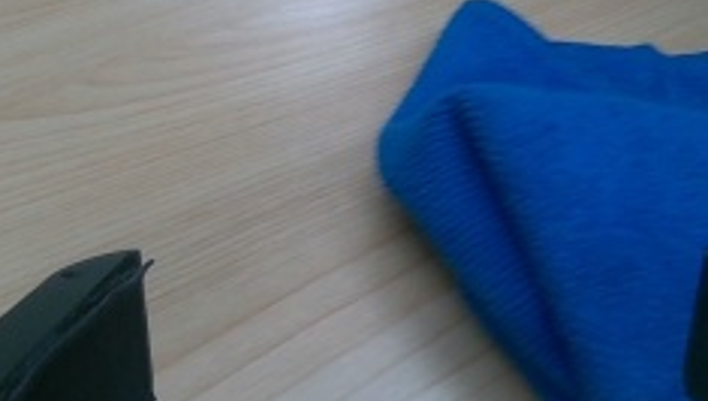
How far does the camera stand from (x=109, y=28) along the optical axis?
227 millimetres

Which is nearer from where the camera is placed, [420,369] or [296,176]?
[420,369]

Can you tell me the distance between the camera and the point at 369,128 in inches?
8.06

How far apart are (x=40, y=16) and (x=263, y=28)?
77mm

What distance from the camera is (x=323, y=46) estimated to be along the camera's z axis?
0.228m

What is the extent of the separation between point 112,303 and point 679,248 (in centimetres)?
11.1

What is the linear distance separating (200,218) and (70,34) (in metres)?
0.093

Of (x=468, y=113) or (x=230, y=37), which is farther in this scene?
(x=230, y=37)

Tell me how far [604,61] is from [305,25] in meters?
0.102

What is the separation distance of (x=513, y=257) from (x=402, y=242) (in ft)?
0.135

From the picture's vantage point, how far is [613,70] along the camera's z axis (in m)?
0.218

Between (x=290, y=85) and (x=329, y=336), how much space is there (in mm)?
91

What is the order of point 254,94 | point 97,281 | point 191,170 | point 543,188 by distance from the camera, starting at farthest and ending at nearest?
1. point 254,94
2. point 191,170
3. point 543,188
4. point 97,281

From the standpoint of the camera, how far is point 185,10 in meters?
0.236

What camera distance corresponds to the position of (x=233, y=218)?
180 mm

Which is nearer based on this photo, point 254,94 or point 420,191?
point 420,191

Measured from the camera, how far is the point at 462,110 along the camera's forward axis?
0.493 feet

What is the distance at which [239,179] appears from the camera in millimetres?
189

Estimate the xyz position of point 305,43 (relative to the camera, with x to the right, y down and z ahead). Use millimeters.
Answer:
(-17, -53, 228)

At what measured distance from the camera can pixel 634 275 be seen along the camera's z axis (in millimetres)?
135

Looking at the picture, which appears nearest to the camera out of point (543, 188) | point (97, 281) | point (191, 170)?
point (97, 281)

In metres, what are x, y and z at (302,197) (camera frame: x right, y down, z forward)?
(-0.015, -0.001, 0.186)

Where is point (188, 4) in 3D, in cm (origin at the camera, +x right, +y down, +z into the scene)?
(-5.9, -7.0, 23.8)
